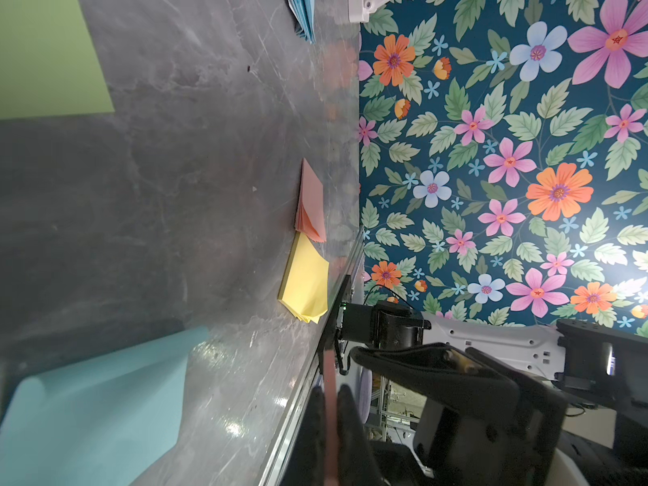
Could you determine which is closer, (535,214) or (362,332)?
(362,332)

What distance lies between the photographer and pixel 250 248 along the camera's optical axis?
0.689 feet

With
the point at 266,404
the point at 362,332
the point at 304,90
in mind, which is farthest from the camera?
the point at 362,332

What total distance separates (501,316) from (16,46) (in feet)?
3.13

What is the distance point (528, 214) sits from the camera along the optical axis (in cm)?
63.8

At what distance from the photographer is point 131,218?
120mm

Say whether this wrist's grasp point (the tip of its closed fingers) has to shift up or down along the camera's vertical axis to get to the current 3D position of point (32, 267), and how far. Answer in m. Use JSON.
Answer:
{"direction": "up", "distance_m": 0.044}

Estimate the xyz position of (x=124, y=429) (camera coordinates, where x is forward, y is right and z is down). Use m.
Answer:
(0.123, -0.088, 0.077)

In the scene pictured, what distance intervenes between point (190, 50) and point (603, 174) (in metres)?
0.80

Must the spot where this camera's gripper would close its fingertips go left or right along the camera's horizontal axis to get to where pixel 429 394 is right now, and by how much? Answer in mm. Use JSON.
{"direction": "right", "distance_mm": 45}

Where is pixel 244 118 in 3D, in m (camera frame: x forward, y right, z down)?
(0.192, -0.055, -0.081)

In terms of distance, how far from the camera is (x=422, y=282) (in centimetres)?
79.9

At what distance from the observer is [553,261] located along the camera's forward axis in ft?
2.19

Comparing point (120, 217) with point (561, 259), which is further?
point (561, 259)

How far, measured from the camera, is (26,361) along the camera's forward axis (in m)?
0.09

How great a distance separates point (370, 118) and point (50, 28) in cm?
62.8

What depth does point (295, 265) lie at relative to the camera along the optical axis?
0.28 m

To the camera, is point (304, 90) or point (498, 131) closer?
point (304, 90)

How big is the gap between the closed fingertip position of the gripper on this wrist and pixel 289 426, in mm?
256

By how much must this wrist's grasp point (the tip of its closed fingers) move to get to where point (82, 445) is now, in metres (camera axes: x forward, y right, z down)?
(0.013, -0.097, 0.022)

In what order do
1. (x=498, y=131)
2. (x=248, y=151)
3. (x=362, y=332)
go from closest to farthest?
(x=248, y=151) → (x=362, y=332) → (x=498, y=131)

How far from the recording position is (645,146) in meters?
0.52

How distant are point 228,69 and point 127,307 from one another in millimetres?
139

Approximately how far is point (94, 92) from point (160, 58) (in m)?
0.04

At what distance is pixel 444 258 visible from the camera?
2.455 ft

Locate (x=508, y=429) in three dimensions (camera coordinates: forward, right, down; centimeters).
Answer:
(11.9, 8.4, 8.0)

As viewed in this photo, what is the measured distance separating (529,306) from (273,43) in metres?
0.86
